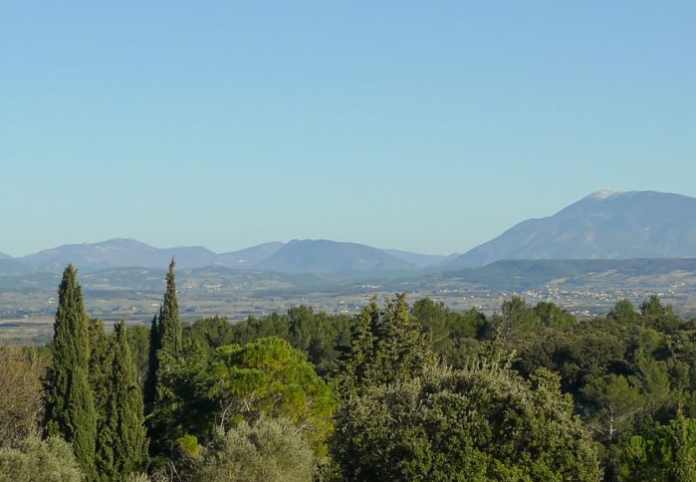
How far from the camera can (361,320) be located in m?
73.9

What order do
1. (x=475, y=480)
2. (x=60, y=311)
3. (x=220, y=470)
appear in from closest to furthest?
(x=475, y=480) < (x=220, y=470) < (x=60, y=311)

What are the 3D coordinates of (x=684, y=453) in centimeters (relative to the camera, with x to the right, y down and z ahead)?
(1588, 1005, 5702)

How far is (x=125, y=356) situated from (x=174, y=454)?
852cm

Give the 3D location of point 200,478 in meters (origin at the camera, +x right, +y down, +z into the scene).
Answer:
(-5.41, 8.77, 46.33)

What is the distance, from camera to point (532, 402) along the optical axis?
113ft

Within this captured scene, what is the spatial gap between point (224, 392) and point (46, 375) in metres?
9.55

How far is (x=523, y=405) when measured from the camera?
33979 mm

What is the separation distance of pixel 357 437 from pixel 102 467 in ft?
90.3

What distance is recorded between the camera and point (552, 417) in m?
34.9

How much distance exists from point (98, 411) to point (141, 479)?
81.4 ft

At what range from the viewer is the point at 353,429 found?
3552 cm

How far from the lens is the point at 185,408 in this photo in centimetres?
6880

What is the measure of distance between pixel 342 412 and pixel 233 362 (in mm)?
31639

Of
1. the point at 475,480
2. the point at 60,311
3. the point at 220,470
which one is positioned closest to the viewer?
the point at 475,480

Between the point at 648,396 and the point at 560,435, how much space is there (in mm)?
45452

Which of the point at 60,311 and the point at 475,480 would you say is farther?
the point at 60,311

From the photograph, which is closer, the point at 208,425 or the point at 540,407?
the point at 540,407

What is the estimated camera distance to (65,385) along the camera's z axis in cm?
5828

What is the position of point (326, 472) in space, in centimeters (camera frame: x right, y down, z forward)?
(-63, 698, 3745)

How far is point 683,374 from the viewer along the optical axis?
78.8 m

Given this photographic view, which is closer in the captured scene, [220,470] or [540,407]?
[540,407]

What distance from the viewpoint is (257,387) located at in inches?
2531
